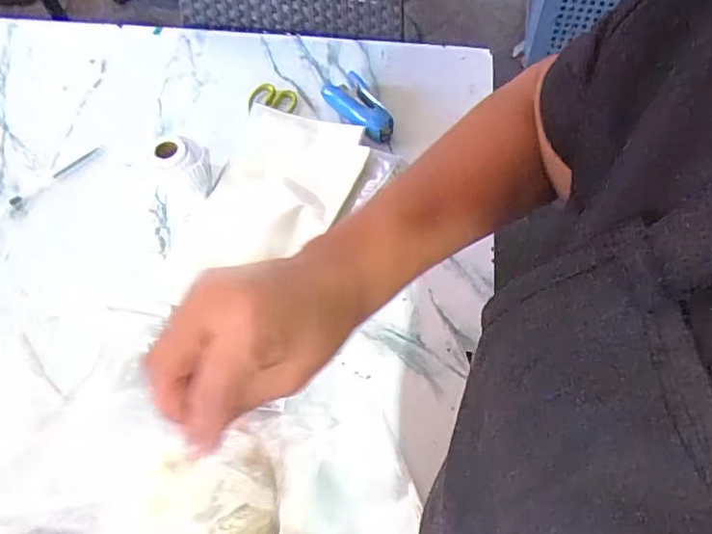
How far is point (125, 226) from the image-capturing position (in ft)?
2.21

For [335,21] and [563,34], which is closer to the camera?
[335,21]

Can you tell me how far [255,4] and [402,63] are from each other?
23.7 cm

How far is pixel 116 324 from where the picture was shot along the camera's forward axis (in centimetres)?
62.2

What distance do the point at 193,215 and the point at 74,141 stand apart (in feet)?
0.71

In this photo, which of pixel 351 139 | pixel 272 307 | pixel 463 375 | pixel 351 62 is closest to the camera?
pixel 272 307

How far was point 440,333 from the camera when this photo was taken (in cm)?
59.8

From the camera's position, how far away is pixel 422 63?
32.72 inches

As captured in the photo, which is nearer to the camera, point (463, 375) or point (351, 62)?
point (463, 375)

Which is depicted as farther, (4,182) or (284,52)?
(284,52)

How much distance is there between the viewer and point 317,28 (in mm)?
872

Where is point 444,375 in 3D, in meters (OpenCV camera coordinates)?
(0.094, 0.115, 0.579)

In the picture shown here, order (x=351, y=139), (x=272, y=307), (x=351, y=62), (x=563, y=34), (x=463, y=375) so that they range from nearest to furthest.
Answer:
(x=272, y=307), (x=463, y=375), (x=351, y=139), (x=351, y=62), (x=563, y=34)

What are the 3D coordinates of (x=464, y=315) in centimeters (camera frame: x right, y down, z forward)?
(12.1, 5.4, 60.5)

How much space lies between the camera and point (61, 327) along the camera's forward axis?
0.63 meters

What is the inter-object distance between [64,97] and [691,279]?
0.84m

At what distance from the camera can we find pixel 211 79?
803 millimetres

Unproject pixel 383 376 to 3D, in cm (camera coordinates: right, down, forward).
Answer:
(3.0, 11.6, 58.4)

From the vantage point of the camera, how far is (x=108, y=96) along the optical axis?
80.0 cm

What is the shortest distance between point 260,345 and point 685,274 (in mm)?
166

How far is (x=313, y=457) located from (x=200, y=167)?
375mm

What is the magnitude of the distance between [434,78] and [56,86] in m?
0.54

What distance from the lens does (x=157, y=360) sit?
0.24 meters
